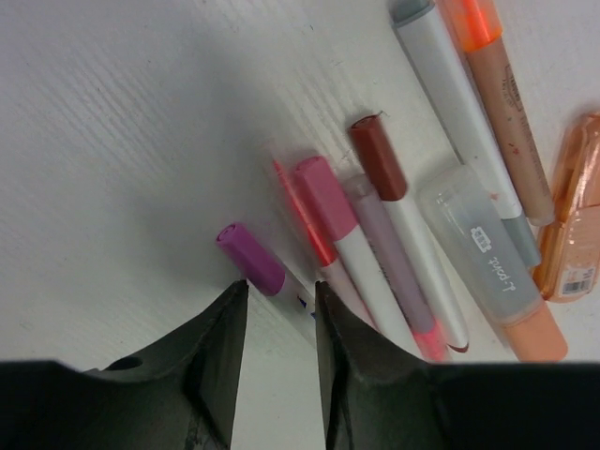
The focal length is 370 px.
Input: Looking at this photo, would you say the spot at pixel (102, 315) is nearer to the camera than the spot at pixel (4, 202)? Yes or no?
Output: No.
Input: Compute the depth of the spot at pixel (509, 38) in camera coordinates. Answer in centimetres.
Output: 12.6 cm.
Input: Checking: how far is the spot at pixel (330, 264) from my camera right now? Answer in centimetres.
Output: 14.5 cm.
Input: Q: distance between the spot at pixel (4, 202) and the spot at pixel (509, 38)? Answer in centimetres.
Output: 18.3 cm.
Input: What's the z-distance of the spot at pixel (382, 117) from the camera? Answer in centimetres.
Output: 13.1 cm.
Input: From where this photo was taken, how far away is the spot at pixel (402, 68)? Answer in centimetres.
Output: 12.5 cm.
